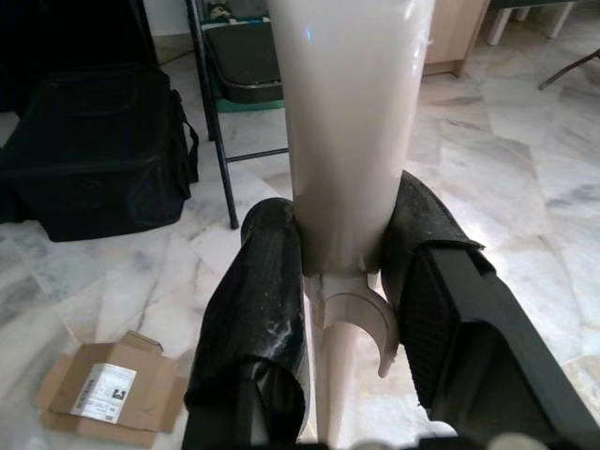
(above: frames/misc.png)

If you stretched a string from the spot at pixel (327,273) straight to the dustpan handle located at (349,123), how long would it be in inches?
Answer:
1.4 in.
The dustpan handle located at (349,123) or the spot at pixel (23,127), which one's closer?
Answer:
The dustpan handle located at (349,123).
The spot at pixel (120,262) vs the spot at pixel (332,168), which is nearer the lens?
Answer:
The spot at pixel (332,168).
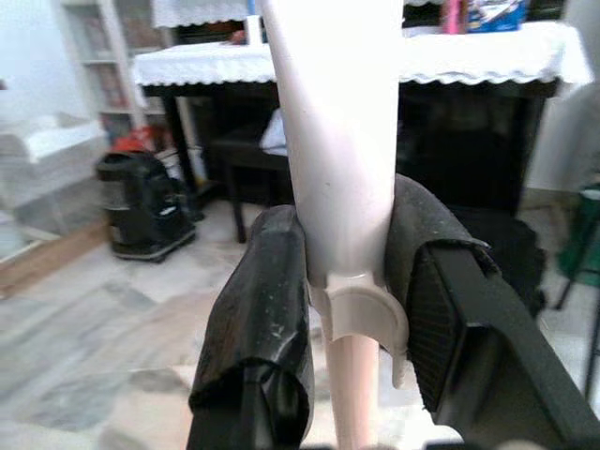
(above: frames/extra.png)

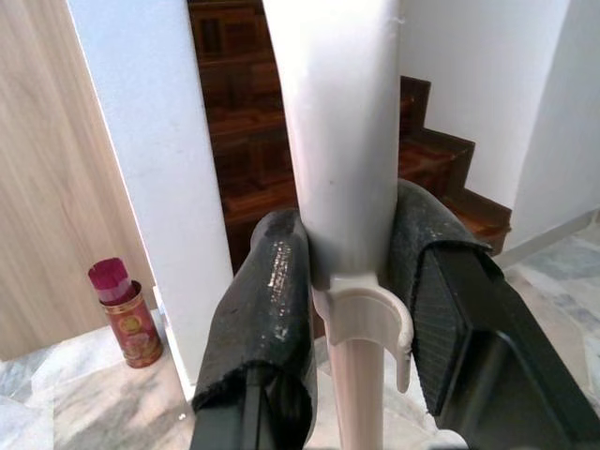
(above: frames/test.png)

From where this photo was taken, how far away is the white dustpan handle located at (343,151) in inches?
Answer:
2.7 in.
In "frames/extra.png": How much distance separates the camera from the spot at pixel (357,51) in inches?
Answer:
2.5 in.
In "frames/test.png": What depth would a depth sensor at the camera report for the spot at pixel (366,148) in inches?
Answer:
2.7 in.
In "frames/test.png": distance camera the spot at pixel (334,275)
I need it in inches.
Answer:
3.2 in.
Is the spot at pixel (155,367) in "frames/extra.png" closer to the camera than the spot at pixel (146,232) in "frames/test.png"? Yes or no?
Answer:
No.
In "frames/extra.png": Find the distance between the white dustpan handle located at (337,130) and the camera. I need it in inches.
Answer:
2.8 in.
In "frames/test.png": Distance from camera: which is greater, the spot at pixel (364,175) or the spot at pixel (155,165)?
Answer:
The spot at pixel (155,165).
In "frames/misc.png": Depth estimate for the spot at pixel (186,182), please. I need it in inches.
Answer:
40.9 in.
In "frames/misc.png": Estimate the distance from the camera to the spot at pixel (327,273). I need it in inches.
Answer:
3.3 in.
